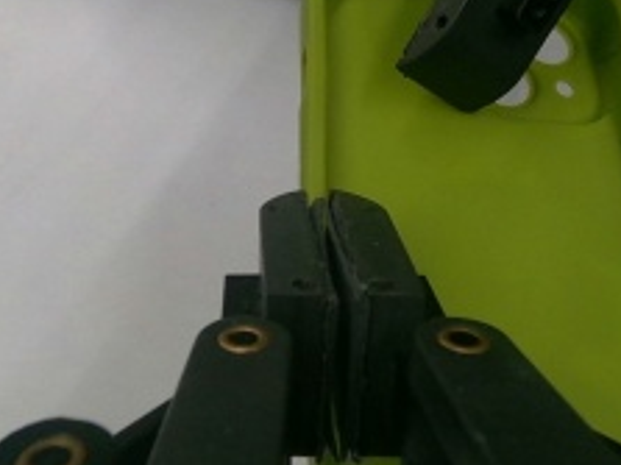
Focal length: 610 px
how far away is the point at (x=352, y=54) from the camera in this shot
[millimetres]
123 millimetres from the camera.
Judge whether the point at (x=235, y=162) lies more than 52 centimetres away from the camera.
No
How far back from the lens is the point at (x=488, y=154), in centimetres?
The depth is 11.9 centimetres.
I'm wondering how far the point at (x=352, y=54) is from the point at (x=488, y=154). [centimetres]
It comes to 3.3 centimetres.
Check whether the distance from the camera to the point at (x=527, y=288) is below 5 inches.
Yes
